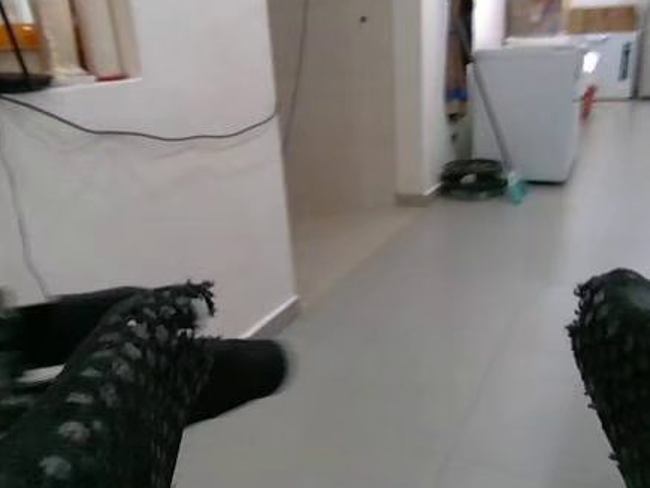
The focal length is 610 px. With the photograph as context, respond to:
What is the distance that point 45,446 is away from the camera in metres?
0.06

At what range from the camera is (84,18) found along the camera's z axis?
111.1 centimetres

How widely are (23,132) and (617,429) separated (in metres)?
1.04

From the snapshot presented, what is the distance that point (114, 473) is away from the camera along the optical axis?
6.7 centimetres

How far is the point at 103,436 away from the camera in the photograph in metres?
0.07

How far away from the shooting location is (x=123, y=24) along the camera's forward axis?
45.37 inches

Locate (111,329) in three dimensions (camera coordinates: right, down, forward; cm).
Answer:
(-2.9, 1.1, 8.2)

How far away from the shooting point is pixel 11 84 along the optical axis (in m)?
0.94

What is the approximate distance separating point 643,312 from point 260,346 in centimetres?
14.4

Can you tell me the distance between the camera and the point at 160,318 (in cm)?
8.8

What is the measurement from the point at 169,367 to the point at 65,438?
2.3 centimetres

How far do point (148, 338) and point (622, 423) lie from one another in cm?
6.6

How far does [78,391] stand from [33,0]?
1108mm

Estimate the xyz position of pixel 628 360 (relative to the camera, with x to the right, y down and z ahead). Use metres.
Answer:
(0.041, 0.016, 0.081)

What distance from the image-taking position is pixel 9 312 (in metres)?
0.20

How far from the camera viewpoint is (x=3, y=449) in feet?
0.21

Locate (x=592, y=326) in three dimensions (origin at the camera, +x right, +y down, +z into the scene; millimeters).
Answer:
(40, 12, 91)

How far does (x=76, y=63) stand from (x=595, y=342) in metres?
1.17
